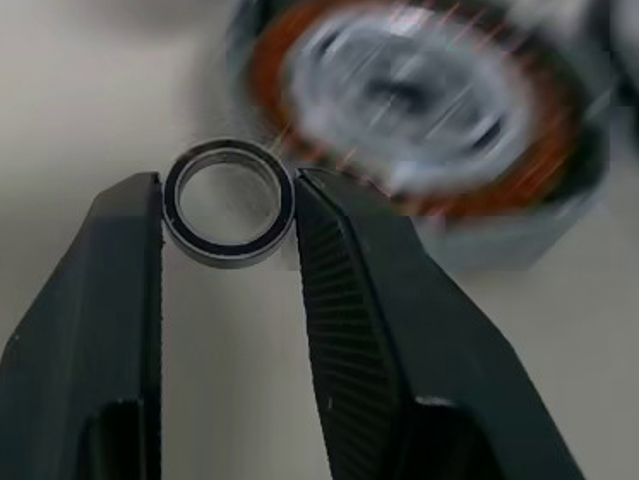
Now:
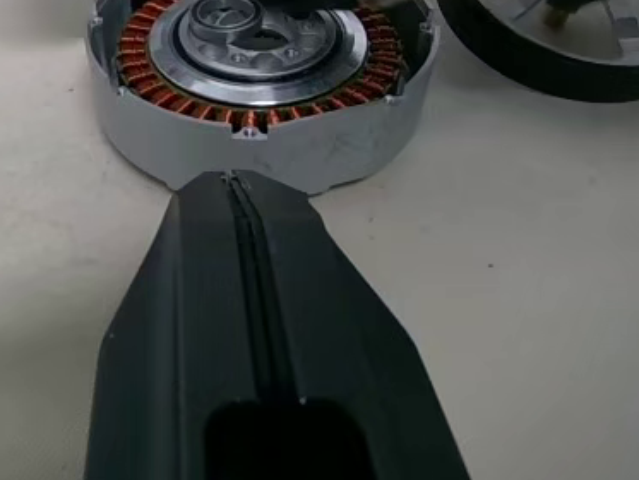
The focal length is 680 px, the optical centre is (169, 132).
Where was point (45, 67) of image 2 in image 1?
[135, 67]
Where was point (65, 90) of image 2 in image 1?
[160, 101]
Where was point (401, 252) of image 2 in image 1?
[529, 370]
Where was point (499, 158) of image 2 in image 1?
[627, 265]
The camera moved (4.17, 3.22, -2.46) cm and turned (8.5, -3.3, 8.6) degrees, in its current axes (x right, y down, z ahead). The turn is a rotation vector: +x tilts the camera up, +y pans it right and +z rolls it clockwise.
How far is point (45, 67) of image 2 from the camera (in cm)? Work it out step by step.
Match in image 1: (135, 67)
Lens distortion: small
Without the rotation = (135, 67) rotated by (-8.5, 3.3, -8.6) degrees = (172, 171)
Disparity in x = 172 - 45 = 127 px
Pixels from centre = 172 - 169 = 3 px
Depth = (focal length * move right - pixels from centre * move ahead) / disparity = (680 * 4.17 - 3 * (-2.46)) / 127 = (2835.6 - (-7.38)) / 127 = 2842.98 / 127 = 22.4 cm
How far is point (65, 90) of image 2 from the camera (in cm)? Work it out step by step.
Match in image 1: (160, 101)
Lens distortion: small
Without the rotation = (160, 101) rotated by (-8.5, 3.3, -8.6) degrees = (202, 201)
Disparity in x = 202 - 65 = 137 px
Pixels from centre = 202 - 169 = 33 px
Depth = (focal length * move right - pixels from centre * move ahead) / disparity = (680 * 4.17 - 33 * (-2.46)) / 137 = (2835.6 - (-81.18)) / 137 = 2916.78 / 137 = 21.3 cm
